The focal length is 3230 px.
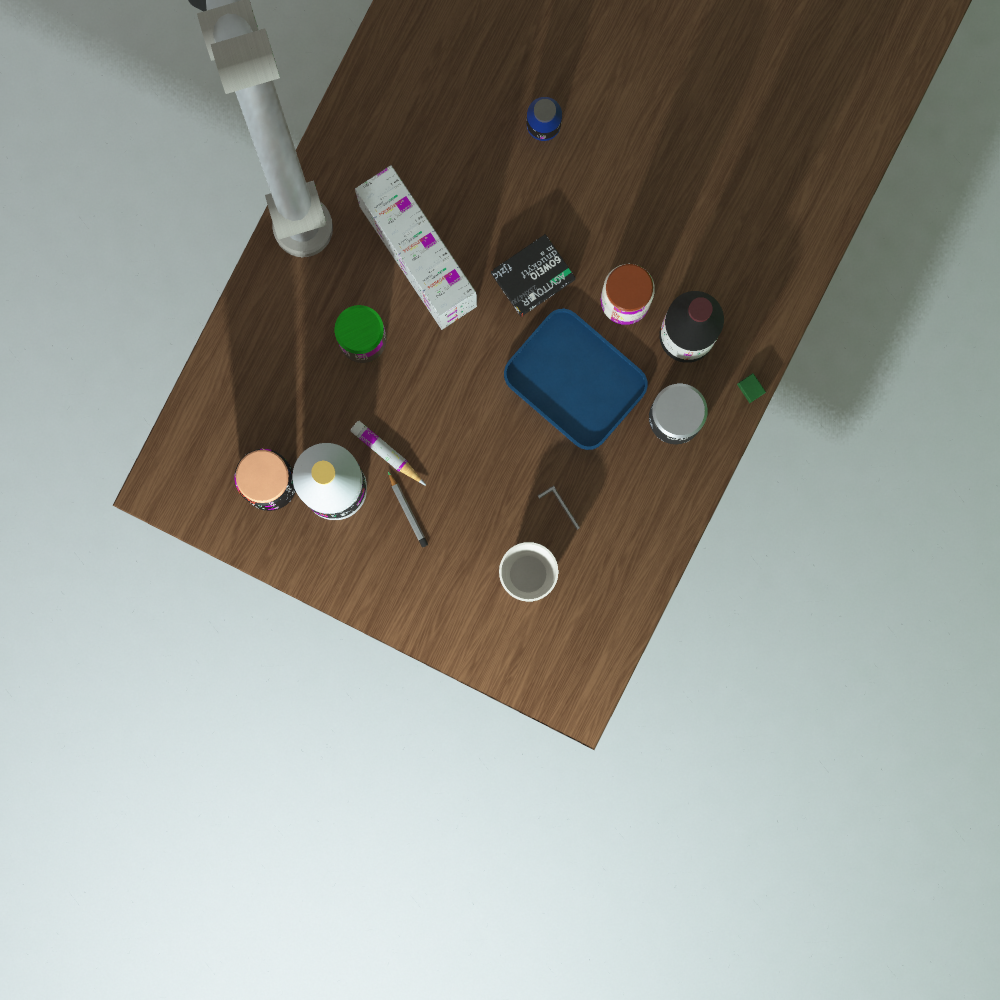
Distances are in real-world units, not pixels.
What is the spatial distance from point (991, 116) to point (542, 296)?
1.022 meters

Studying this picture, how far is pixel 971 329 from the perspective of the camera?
5059 millimetres

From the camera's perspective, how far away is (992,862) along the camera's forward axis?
500.8cm

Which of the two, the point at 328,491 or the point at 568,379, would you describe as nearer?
the point at 328,491

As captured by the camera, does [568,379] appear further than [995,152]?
No

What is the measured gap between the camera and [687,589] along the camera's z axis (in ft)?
16.515

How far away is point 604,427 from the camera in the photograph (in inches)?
174.81

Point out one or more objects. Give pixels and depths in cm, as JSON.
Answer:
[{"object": "jar", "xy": [627, 294], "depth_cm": 431.2}, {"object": "pencil", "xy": [408, 512], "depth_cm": 442.6}]

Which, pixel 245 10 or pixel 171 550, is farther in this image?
pixel 171 550

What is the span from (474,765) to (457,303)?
0.987 m

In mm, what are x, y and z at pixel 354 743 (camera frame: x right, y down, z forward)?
(-226, 378, 5018)

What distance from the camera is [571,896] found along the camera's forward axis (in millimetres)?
5004

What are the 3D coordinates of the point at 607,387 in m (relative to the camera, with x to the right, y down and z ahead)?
(0.148, -0.155, 4.444)

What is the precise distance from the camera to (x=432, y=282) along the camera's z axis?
4.296 m

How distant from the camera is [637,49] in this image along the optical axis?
4.476 metres

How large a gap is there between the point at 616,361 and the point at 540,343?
10.7 cm

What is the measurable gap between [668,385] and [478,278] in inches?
11.82

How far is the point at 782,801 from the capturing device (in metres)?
5.014
